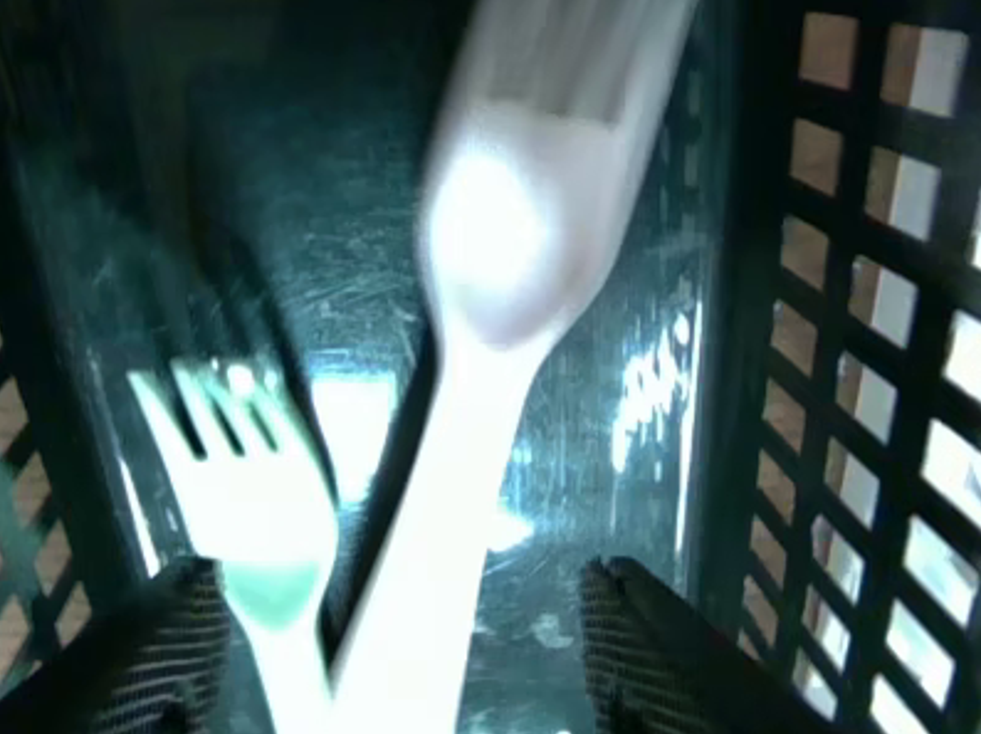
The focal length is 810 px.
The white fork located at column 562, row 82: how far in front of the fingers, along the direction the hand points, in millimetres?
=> about 35 millimetres
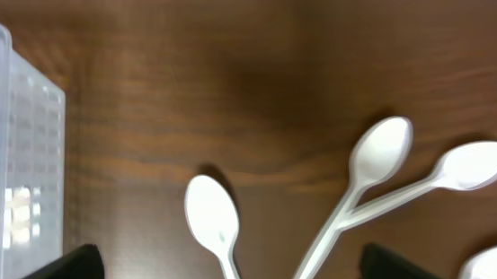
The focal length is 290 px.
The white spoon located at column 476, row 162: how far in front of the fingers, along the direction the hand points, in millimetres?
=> about 162 millimetres
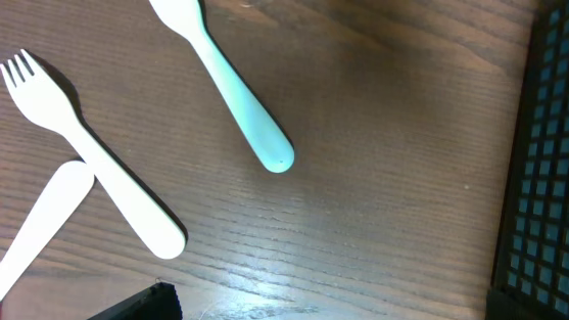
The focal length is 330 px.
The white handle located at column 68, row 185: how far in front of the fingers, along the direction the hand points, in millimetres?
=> about 117 millimetres
